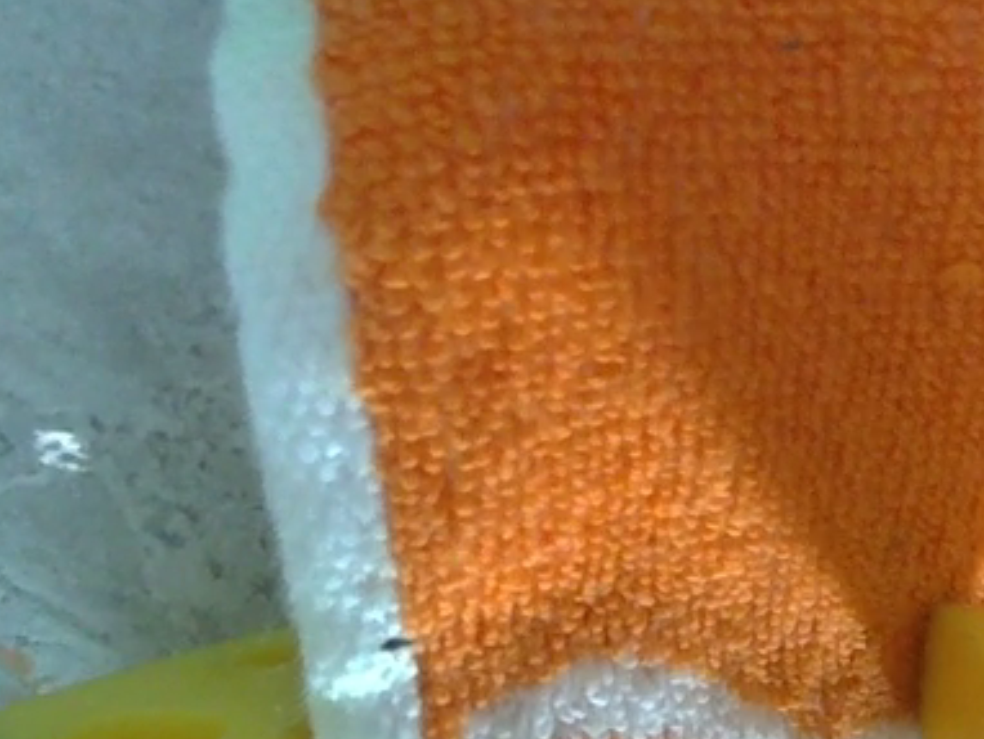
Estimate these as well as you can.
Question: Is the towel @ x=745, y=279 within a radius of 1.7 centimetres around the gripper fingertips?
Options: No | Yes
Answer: No

